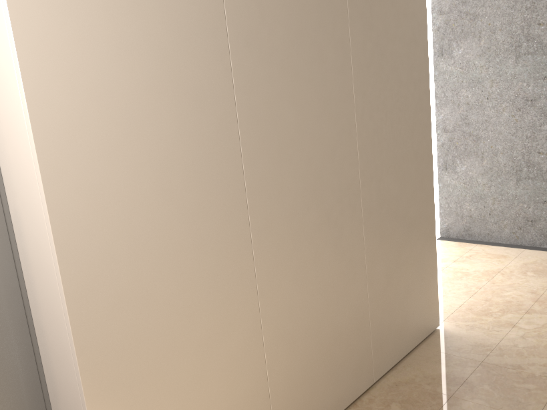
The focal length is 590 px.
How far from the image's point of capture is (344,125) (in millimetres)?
2731

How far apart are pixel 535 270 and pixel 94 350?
3688 millimetres

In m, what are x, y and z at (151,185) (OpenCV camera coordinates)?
(-0.39, -0.06, 1.91)

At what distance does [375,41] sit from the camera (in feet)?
9.48

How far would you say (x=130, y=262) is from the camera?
186cm

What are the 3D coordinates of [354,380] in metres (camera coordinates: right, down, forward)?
(0.40, 0.88, 2.95)

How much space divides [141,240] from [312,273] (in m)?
0.95

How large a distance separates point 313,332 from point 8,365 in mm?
1312

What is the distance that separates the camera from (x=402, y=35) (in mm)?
3092

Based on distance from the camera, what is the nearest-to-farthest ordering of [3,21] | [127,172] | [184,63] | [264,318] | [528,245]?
[3,21] → [127,172] → [184,63] → [264,318] → [528,245]

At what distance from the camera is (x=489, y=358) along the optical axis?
10.7 feet

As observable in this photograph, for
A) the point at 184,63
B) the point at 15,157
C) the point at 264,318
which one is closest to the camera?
the point at 15,157

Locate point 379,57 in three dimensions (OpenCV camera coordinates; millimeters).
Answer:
(519, -724, 2928)

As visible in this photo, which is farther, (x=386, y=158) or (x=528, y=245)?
(x=528, y=245)

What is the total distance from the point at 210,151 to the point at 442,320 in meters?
2.32

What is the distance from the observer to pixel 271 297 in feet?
7.90

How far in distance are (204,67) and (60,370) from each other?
1095 mm

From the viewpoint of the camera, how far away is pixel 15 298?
5.92 feet

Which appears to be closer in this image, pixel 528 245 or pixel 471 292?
pixel 471 292

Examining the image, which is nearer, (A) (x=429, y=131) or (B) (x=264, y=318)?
(B) (x=264, y=318)

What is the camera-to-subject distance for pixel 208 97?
81.5 inches

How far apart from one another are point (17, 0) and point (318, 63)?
4.34 feet

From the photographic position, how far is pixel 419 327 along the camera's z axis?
11.4 ft
